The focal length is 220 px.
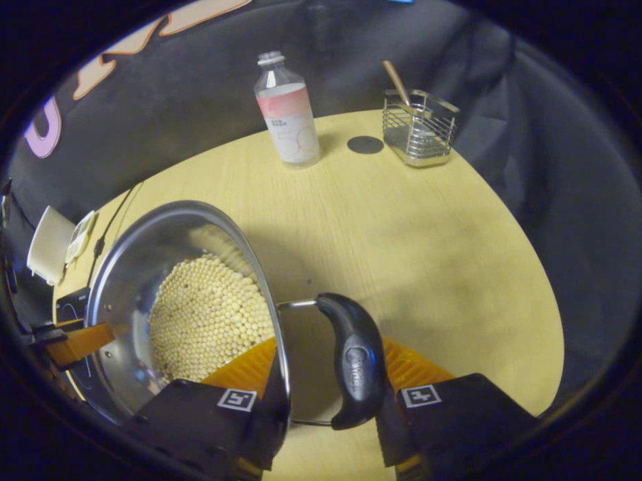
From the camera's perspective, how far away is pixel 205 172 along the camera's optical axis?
1.105ft

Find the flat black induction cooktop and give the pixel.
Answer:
[69,305]

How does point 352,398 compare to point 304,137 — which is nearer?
point 352,398

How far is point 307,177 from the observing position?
0.942 feet

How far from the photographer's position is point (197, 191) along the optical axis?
31.1 cm

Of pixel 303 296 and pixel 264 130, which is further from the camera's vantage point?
pixel 264 130

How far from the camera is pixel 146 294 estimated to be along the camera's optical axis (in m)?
0.199

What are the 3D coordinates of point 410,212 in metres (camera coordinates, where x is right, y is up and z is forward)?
(0.104, 0.037, 0.236)

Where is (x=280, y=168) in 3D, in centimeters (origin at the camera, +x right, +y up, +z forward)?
(-6.1, 12.3, 30.6)

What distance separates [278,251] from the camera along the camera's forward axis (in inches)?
9.08

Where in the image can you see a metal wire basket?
(418, 128)

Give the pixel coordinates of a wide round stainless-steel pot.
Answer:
(135, 281)

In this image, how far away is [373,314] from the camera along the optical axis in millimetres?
182

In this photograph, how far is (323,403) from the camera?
0.466ft

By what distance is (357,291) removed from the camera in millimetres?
196

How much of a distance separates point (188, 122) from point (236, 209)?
25.9 centimetres

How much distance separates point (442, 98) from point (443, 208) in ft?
1.195

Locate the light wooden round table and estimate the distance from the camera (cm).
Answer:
(404, 234), 22.2 cm

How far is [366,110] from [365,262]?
386mm

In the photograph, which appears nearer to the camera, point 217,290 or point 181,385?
point 181,385

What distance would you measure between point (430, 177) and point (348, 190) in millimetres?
121
